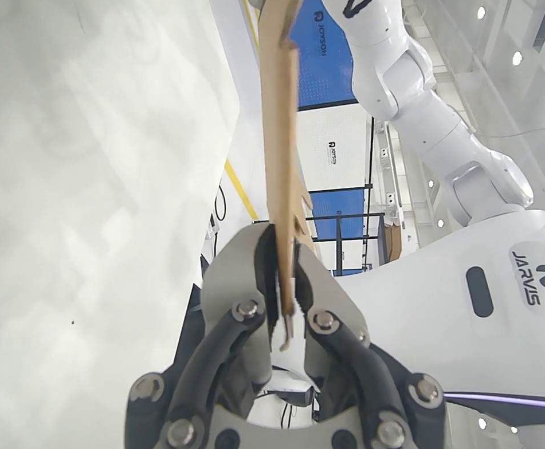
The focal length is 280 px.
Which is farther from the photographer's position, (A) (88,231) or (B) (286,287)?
(A) (88,231)

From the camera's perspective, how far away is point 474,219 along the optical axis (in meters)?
0.461

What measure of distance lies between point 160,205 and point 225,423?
0.334m

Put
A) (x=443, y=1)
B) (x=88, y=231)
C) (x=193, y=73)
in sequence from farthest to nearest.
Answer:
(x=443, y=1) > (x=193, y=73) > (x=88, y=231)

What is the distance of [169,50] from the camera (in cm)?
40.0

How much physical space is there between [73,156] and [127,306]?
0.498ft

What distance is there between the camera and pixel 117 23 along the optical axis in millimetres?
302

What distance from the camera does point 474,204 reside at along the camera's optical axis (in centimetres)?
45.8

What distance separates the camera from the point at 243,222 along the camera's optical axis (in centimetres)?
220.1

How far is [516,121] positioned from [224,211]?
15.818 ft

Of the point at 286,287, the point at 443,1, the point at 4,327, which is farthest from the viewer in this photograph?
the point at 443,1

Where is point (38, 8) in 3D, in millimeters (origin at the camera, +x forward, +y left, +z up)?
(216, 182, 168)

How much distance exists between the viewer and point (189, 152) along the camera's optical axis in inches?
17.21

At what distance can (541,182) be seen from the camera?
11.715 feet

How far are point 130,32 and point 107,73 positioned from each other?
7.3cm

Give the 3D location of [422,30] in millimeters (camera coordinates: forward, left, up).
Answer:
(5803, -3200, 4174)

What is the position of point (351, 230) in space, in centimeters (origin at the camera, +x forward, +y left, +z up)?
(355.8, -103.0, -7.8)

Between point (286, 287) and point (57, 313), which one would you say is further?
point (57, 313)

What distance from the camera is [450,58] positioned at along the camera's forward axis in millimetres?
5178

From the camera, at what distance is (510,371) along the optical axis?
277 millimetres

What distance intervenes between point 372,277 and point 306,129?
10.923 feet

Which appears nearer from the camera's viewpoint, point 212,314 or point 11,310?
point 212,314

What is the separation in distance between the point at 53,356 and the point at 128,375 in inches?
3.64
